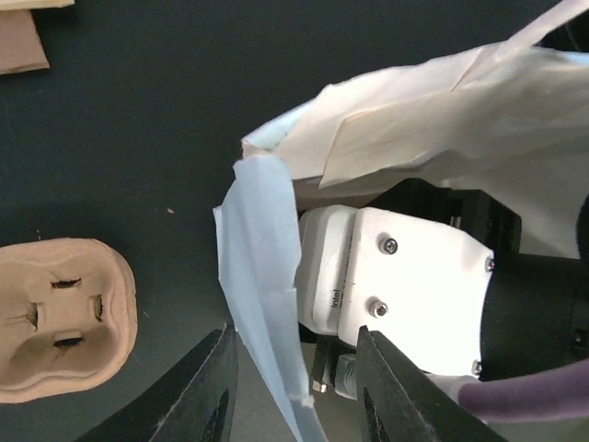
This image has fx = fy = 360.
Prompt: what is distance of point (203,169) to the camera
Measure in millimeters. Leave out the unit.
Response: 342

Prompt: Could you estimate how far point (446,243) is from the camera? Measure in millimeters. Leave out the unit.
Response: 126

Prompt: Point (368,412) is how far from the camera? Measure in millimeters. Leave out the unit.
Response: 84

Prompt: Find the depth of point (221,363). Measure in millimeters. Leave out the unit.
Response: 77

Prompt: Is point (84,304) nearer than 200 millimeters to the camera or not?
Response: no

